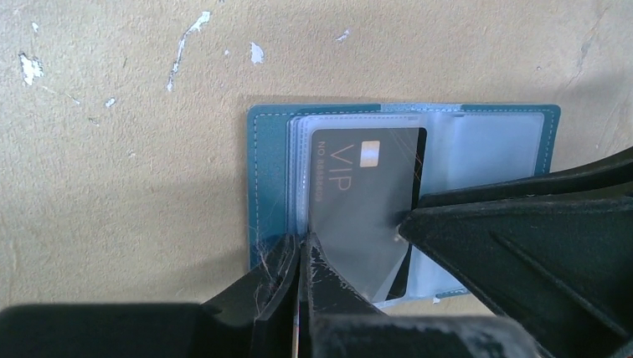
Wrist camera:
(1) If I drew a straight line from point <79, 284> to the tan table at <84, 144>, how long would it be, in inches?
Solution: 2.1 in
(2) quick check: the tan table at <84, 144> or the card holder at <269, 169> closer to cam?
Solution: The tan table is closest.
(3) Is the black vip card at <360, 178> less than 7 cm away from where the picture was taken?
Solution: nope
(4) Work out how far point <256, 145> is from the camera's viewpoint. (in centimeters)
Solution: About 14.1 cm from the camera.
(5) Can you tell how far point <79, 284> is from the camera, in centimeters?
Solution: Approximately 13.1 cm.
